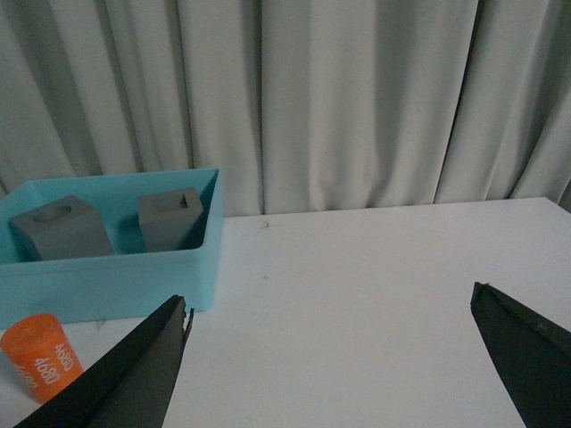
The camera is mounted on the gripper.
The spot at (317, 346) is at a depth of 40.7 centimeters.
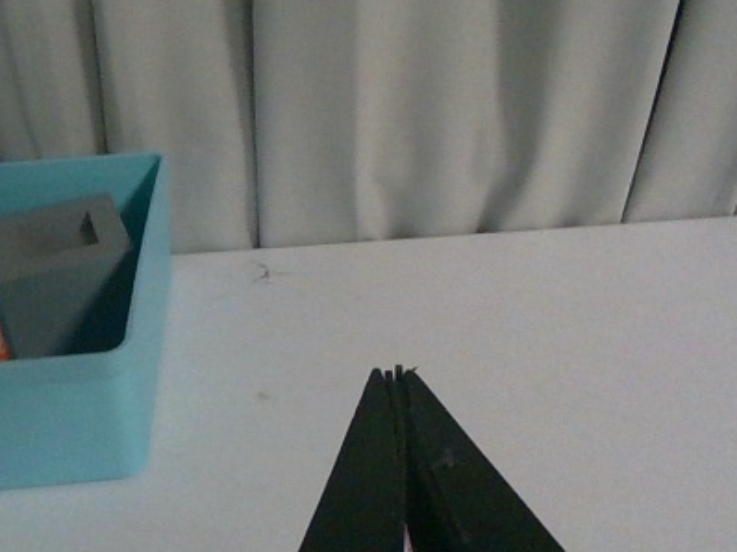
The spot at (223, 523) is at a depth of 41.3 centimeters.
